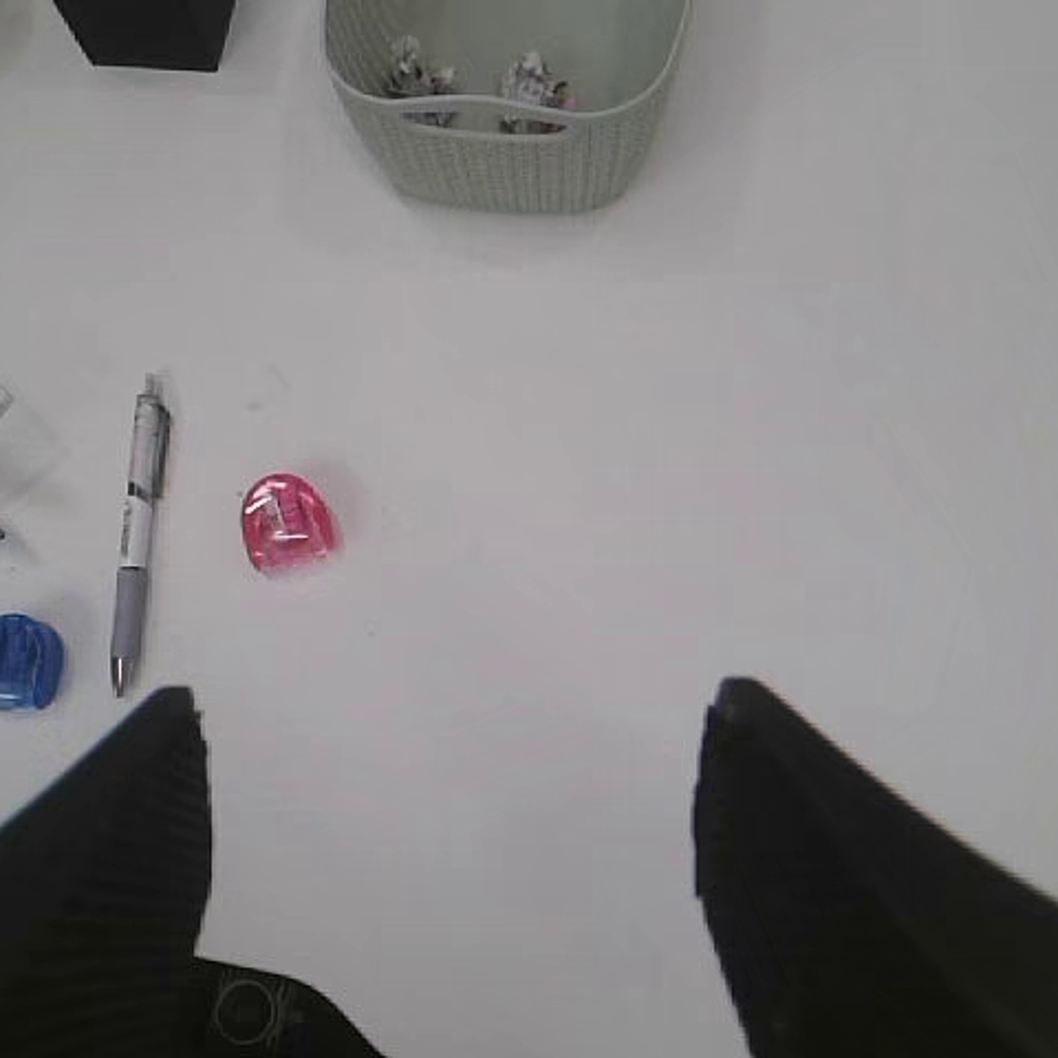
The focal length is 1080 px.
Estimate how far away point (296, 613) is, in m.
0.473
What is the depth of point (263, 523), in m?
0.469
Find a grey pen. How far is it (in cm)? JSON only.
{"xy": [137, 532], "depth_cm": 48.2}
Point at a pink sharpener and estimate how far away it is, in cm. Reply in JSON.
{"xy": [287, 527], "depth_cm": 46.8}
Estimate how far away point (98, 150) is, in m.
0.565
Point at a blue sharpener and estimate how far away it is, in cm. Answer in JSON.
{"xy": [14, 664], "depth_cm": 46.2}
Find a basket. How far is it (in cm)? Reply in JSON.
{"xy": [508, 166], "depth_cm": 47.1}
